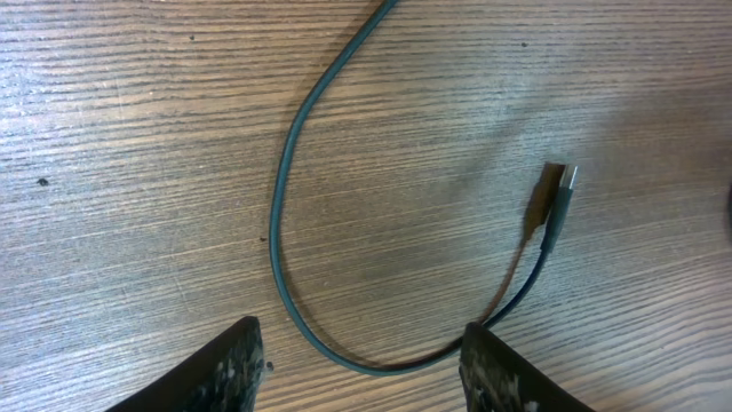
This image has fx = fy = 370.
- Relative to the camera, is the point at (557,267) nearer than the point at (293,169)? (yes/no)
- No
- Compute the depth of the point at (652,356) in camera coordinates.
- 11.1 inches
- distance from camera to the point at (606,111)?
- 8.1 inches
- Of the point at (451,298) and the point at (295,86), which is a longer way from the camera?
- The point at (451,298)
